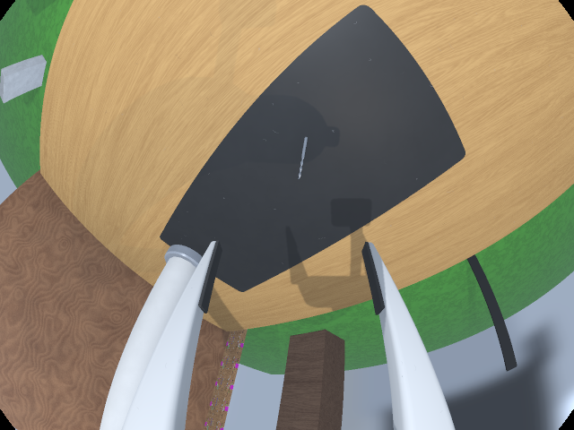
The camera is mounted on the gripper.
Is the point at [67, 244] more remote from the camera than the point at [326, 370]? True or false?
False
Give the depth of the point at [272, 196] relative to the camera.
0.272m
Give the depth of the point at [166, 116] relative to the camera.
0.216m
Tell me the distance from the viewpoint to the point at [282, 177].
0.253m
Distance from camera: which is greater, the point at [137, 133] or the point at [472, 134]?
The point at [137, 133]
